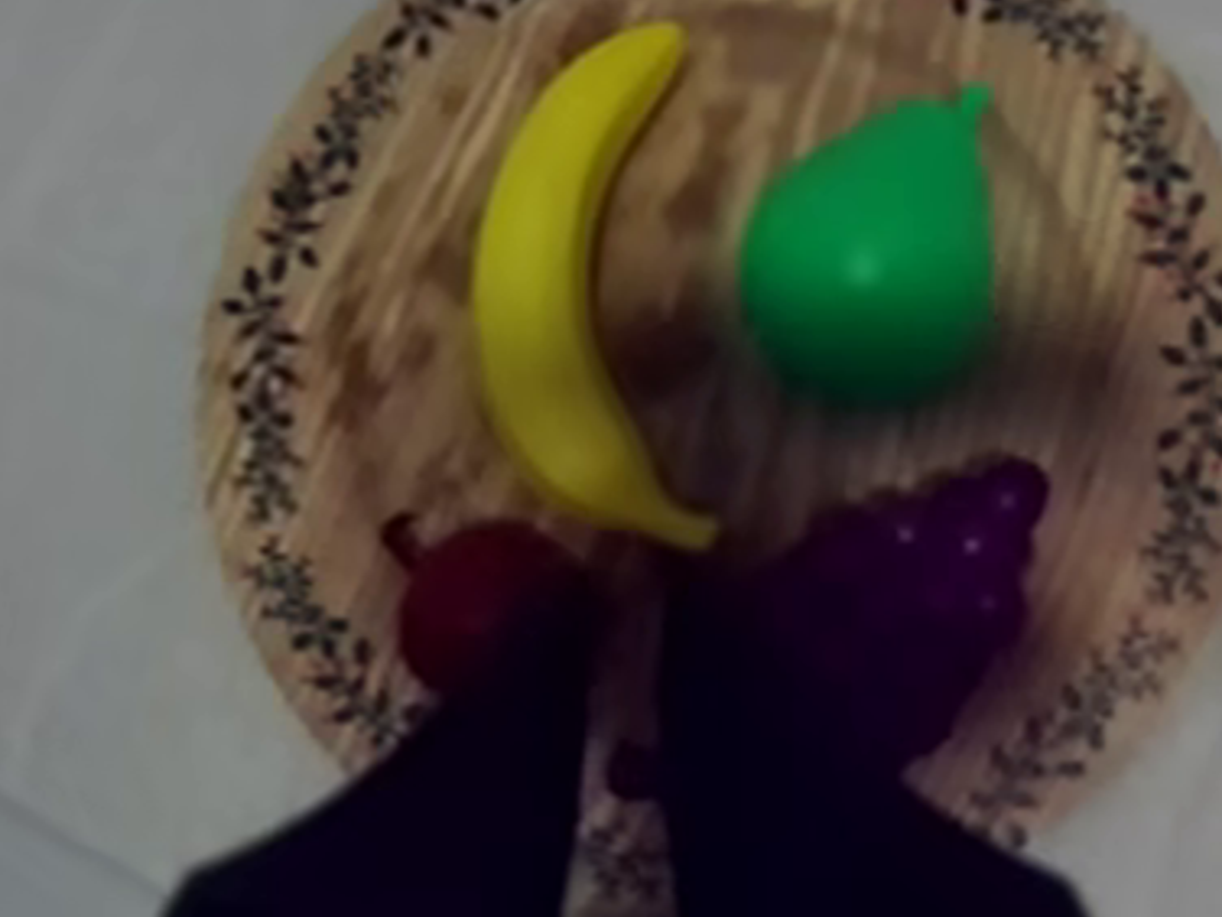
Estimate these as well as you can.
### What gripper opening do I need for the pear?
6.3 cm

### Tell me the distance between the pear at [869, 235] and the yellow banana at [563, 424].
9.1 cm

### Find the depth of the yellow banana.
32.3 cm

